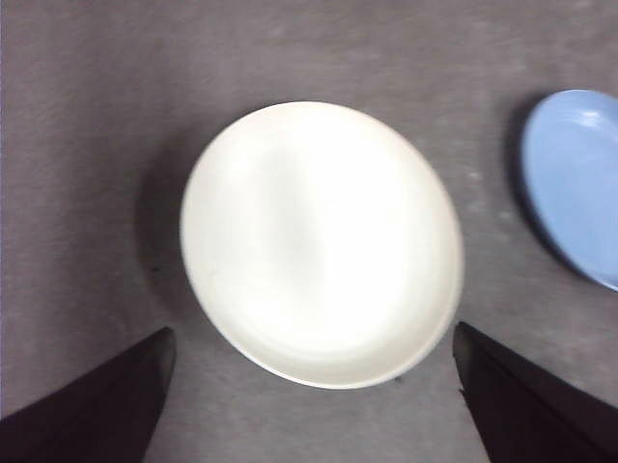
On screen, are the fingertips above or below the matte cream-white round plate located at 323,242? Below.
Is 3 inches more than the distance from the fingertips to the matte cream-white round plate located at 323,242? No.
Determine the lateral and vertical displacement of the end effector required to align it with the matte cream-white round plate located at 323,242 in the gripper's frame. 0.2 inches right; 2.0 inches down.
